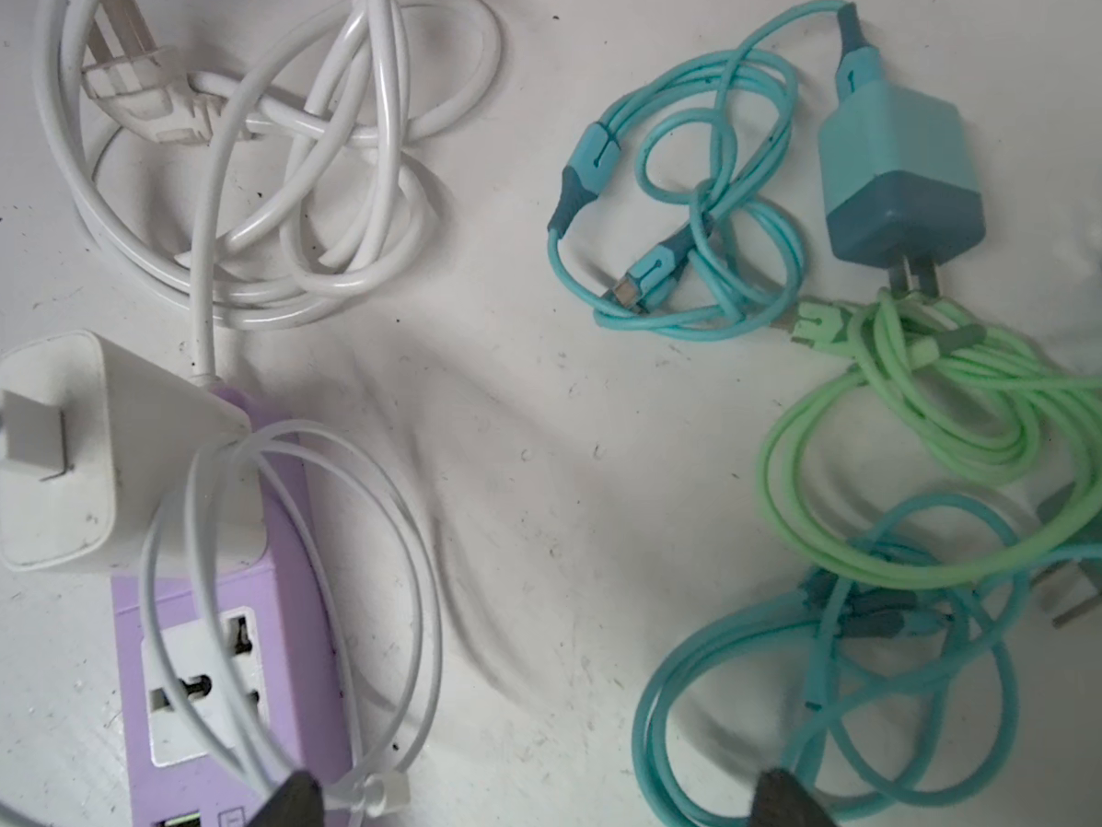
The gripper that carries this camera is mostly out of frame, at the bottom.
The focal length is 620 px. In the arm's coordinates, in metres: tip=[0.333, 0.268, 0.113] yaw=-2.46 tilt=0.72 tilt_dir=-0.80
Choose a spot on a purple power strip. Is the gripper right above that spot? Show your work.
Purple power strip: pixel (185, 787)
Spot straight below the gripper: (559, 705)
Error right in the image ≈ -0.100 m
Error up in the image ≈ -0.017 m
Image right, in the arm's axes = (cos(yaw), sin(yaw)) = (cos(-2.46), sin(-2.46)) = (-0.777, -0.630)
Image up, in the arm's axes = (-sin(yaw), cos(yaw)) = (0.630, -0.777)
Move = error right · image right + error up · image up = -0.100 · (-0.777, -0.630) + (-0.017) · (0.630, -0.777) = (0.067, 0.076) m
Target = tip + move = (0.333, 0.268) + (0.067, 0.076) = (0.400, 0.344) m
Length of the move = √(0.067² + 0.076²) = 0.101 m
Lined up (within 0.02 m)? 0.101 ≥ 0.02, so no
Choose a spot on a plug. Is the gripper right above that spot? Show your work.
Plug: pixel (897, 166)
Spot straight below the gripper: (559, 705)
Error right in the image ≈ 0.102 m
Error up in the image ≈ 0.143 m
Image right, in the arm's axes = (cos(yaw), sin(yaw)) = (cos(-2.46), sin(-2.46)) = (-0.777, -0.630)
Image up, in the arm's axes = (-sin(yaw), cos(yaw)) = (0.630, -0.777)
Move = error right · image right + error up · image up = 0.102 · (-0.777, -0.630) + 0.143 · (0.630, -0.777) = (0.011, -0.175) m
Target = tip + move = (0.333, 0.268) + (0.011, -0.175) = (0.344, 0.093) m
Length of the move = √(0.011² + (-0.175)²) = 0.175 m
Lined up (within 0.02 m)? 0.175 ≥ 0.02, so no
